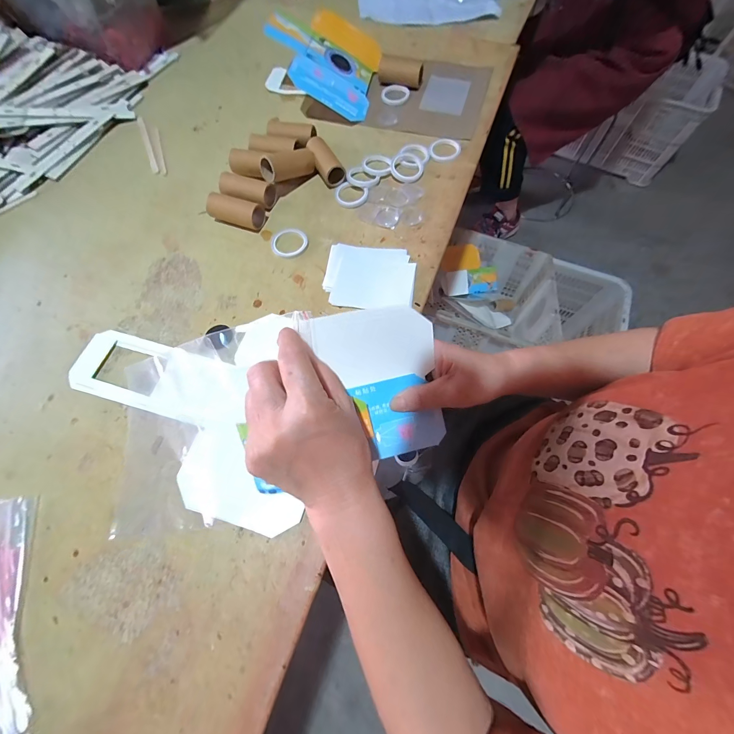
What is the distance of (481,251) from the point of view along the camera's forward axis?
96.7cm

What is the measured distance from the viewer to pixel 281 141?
18.28 inches

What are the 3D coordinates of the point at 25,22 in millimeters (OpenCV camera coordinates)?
(-605, -610, 552)

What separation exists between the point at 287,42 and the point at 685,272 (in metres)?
1.70

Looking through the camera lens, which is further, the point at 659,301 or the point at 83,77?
the point at 659,301

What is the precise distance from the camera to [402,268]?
39.3 cm

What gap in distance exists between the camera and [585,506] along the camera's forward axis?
0.779 feet

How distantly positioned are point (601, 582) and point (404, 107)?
65.9 centimetres

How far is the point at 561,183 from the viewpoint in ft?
5.04

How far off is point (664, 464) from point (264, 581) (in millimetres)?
321

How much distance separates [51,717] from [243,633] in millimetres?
158

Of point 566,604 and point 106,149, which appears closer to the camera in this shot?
point 566,604

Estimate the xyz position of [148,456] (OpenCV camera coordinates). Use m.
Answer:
(-0.224, 0.092, 0.320)

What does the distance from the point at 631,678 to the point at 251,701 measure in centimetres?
26.4

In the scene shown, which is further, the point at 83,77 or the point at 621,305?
the point at 621,305

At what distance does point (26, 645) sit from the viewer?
10.35 inches

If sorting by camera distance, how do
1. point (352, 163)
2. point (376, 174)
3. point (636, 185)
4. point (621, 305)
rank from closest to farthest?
point (376, 174), point (352, 163), point (621, 305), point (636, 185)

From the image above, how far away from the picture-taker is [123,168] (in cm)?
49.2

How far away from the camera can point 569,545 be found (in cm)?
23.3

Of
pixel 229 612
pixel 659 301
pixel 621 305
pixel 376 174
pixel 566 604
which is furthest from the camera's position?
pixel 659 301

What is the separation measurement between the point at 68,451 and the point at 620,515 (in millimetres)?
498

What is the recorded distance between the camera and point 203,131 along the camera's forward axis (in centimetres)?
52.1

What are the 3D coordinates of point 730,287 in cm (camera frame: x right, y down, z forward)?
(148.7, -32.4, 127.6)
